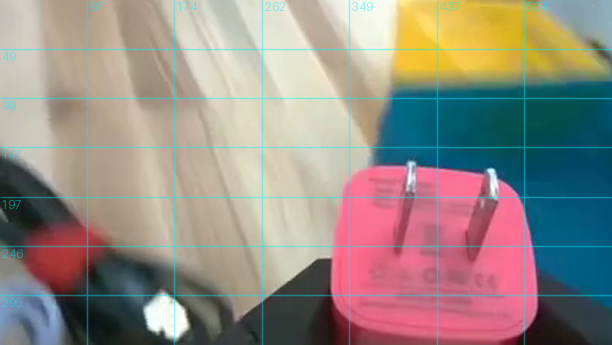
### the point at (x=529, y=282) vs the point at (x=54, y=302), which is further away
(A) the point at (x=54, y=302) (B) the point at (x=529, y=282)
(A)

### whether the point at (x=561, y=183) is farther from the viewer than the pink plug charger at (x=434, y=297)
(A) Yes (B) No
(A)

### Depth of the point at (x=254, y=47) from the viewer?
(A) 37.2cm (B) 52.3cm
(A)

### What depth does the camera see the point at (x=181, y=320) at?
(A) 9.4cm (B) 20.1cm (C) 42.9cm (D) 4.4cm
(B)

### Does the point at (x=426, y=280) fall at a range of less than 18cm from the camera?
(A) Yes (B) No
(A)

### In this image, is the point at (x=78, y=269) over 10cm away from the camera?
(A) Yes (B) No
(A)

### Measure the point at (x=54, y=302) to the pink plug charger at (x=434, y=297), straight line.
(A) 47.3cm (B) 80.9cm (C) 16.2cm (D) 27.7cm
(C)

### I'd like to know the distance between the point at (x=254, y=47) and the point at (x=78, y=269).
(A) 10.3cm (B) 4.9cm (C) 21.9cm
(C)

